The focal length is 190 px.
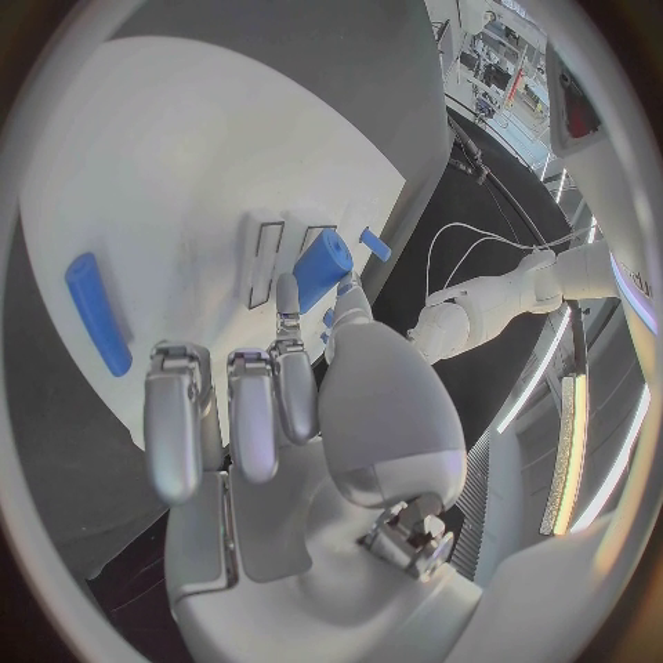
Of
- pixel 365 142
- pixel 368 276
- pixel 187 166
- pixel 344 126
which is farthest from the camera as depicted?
pixel 368 276

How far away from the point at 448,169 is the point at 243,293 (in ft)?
2.578

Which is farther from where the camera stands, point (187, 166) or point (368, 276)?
point (368, 276)

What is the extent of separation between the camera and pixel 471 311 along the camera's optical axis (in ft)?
0.976

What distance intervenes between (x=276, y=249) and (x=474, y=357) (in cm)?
108.1

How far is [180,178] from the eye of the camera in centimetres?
5.6

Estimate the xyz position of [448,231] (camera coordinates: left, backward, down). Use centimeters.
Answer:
(-47.2, -58.3, -30.6)

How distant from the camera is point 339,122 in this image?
103mm

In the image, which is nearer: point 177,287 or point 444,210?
point 177,287

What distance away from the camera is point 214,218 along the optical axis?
8.2 centimetres

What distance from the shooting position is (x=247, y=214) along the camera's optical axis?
9.8cm

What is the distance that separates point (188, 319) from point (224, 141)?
87 mm

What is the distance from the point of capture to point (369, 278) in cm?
46.6

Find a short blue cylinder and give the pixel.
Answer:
(321,268)

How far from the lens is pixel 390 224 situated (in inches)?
13.05

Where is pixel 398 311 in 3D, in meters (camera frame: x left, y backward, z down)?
(-0.320, -0.772, -0.069)

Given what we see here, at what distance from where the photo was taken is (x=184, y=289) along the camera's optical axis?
0.089 meters

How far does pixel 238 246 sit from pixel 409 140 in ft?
0.843
